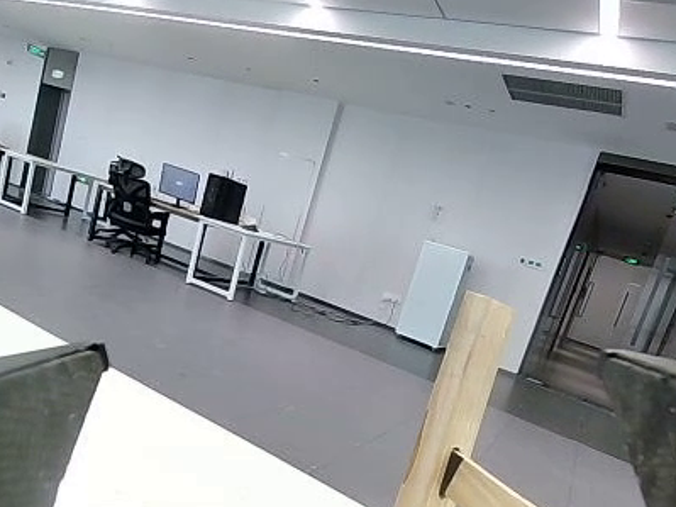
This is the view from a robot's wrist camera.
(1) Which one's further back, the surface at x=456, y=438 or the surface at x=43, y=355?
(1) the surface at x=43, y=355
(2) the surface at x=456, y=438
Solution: (2)
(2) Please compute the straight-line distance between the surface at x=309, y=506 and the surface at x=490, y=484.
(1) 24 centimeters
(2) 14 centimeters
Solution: (1)
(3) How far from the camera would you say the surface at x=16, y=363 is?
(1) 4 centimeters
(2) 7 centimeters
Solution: (2)
